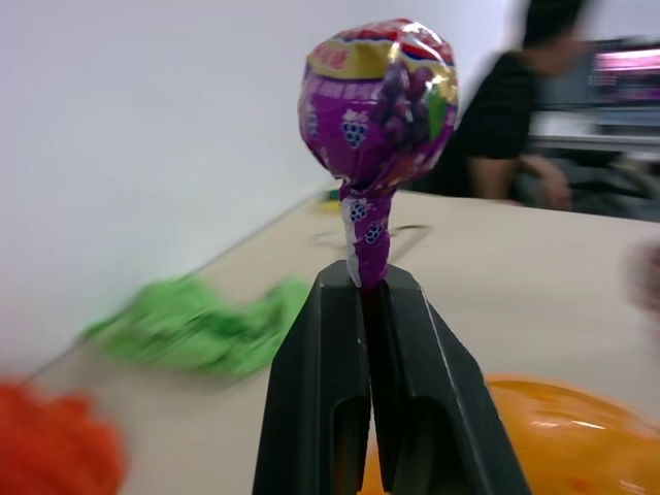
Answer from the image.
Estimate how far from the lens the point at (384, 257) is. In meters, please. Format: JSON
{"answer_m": 0.077}

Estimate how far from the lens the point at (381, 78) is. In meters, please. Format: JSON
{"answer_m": 0.065}

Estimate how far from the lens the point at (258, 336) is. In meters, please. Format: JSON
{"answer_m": 0.493}

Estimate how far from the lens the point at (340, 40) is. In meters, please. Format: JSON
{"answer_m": 0.069}

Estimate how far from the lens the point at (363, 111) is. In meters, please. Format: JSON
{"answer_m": 0.065}

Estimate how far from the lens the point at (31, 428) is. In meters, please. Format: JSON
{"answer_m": 0.346}

